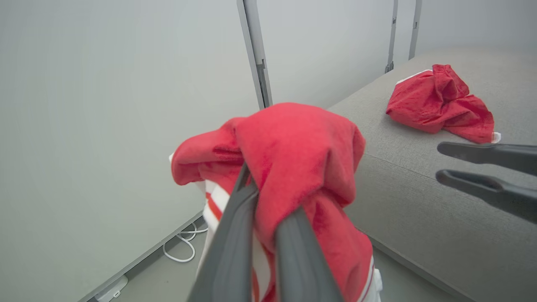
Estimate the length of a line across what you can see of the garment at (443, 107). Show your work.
True span ≈ 12.4 cm
Edges: (438, 130), (452, 68)
Span in the image = √((452 - 438)² + (130 - 68)²) = 64 px
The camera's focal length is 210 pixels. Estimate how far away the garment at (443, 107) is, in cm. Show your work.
Distance = focal length × true span / span in the image = 210 × 12.4 / 64 = 40.7 cm
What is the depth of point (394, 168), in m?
0.415
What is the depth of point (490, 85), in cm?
53.7
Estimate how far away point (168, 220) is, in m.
0.686
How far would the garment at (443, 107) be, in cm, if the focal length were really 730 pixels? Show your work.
Distance = focal length × true span / span in the image = 730 × 12.4 / 64 = 141.4 cm
